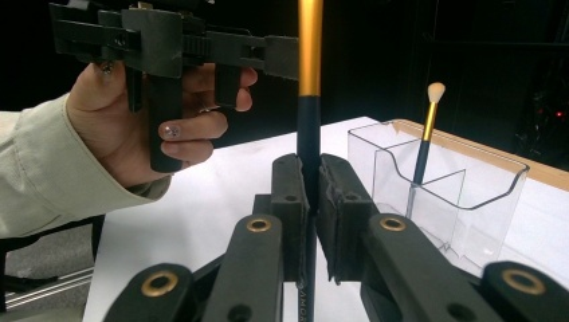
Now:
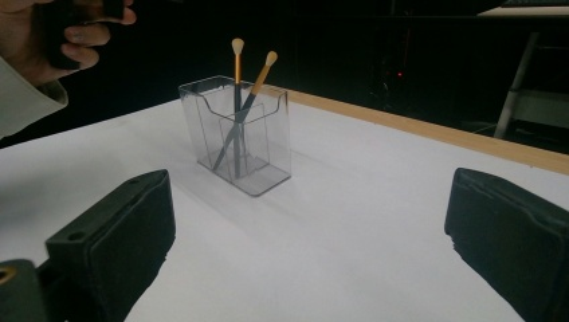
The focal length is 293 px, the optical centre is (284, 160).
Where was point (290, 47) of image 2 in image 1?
[421, 76]
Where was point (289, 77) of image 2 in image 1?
[413, 107]
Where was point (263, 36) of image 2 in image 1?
[393, 62]
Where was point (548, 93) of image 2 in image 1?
out of view
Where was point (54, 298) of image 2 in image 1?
on the gripper
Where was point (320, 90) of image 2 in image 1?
[448, 125]
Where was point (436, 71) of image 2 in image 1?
out of view
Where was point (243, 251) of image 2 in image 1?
out of view
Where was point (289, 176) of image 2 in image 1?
hidden
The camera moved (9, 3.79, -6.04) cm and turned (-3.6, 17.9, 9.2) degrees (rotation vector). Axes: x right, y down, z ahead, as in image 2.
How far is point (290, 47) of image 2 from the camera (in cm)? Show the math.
Same point in image 1: (421, 76)
Lens distortion: small
With the camera's turn undone = (421, 76) rotated by (3.6, -17.9, -9.2) degrees = (308, 51)
Disparity in x = 308 - 290 = 18 px
Pixels from centre = 308 - 284 = 24 px
Depth = (focal length · move right - pixels from centre · move ahead) / disparity = (293 · 9 - 24 · (-6.04)) / 18 = (2637 - (-144.96)) / 18 = 2781.96 / 18 = 154.6 cm
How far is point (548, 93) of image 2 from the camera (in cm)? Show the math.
Same point in image 1: out of view, so can't triangulate
Depth by eye ≈ 130.2 cm
